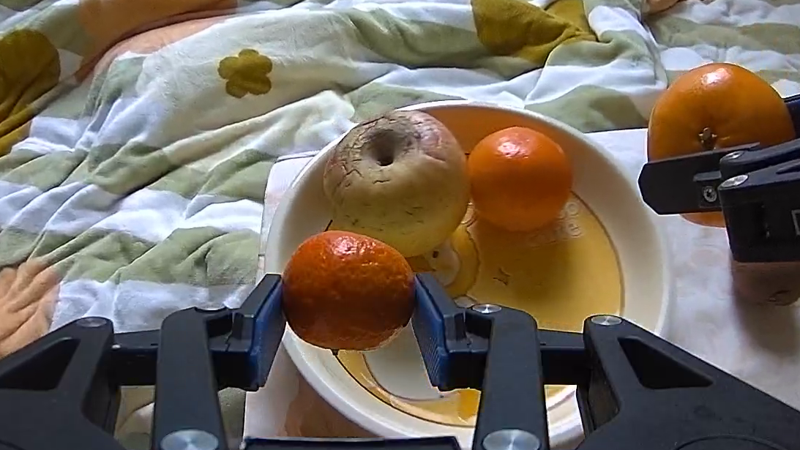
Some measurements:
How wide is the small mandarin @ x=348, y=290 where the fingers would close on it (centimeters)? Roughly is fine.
roughly 3 centimeters
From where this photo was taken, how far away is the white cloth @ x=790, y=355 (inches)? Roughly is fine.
roughly 8 inches
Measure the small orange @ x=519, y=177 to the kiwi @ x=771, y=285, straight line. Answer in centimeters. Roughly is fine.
roughly 15 centimeters
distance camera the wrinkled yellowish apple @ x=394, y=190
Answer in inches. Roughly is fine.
roughly 9 inches
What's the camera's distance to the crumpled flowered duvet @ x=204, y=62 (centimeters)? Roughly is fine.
roughly 63 centimeters
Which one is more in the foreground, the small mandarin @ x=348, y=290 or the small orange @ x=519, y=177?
the small mandarin
